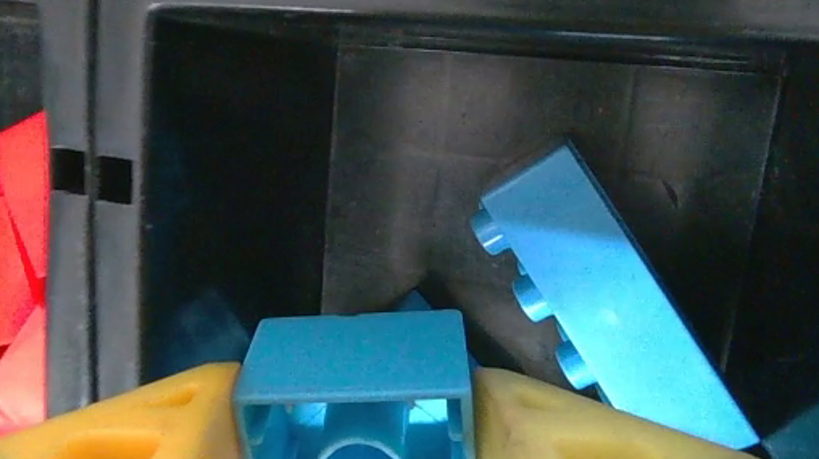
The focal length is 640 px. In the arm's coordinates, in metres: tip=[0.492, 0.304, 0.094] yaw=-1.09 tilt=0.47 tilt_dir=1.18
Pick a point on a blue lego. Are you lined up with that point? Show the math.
Blue lego: at (357, 429)
Where the gripper would land: (359, 396)
Gap right in the picture ≈ 0.002 m
Gap up in the picture ≈ 0.000 m
Picture right, in the arm's axes = (cos(yaw), sin(yaw)) = (cos(-1.09), sin(-1.09)) = (0.462, -0.887)
Picture up, in the arm's axes = (-sin(yaw), cos(yaw)) = (0.887, 0.462)
Move = gap right × picture right + gap up × picture up = 0.002 × (0.462, -0.887) + 0.000 × (0.887, 0.462) = (0.001, -0.002) m
Goal = tip + move = (0.492, 0.304) + (0.001, -0.002) = (0.493, 0.302) m
Distance to move = √(0.001² + (-0.002)²) = 0.002 m
Lined up (within 0.02 m)? 0.002 < 0.02, so yes
